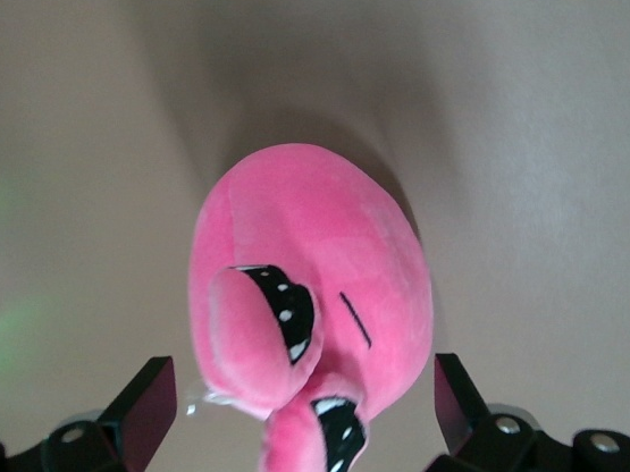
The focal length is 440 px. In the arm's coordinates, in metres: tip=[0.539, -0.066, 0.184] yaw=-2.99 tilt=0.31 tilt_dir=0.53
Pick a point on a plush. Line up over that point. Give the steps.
Plush: pixel (312, 297)
Going straight down, the gripper lands at: (344, 296)
Error right in the image ≈ -0.010 m
Error up in the image ≈ 0.007 m
Image right, in the arm's axes = (cos(yaw), sin(yaw)) = (cos(-2.99), sin(-2.99)) = (-0.989, -0.151)
Image up, in the arm's axes = (-sin(yaw), cos(yaw)) = (0.151, -0.989)
Move = error right × image right + error up × image up = -0.010 × (-0.989, -0.151) + 0.007 × (0.151, -0.989) = (0.011, -0.005) m
Goal = tip + move = (0.539, -0.066) + (0.011, -0.005) = (0.550, -0.071) m
Length of the move = √(0.011² + (-0.005)²) = 0.012 m
Lined up already (within 0.02 m)? 0.012 < 0.02, so yes
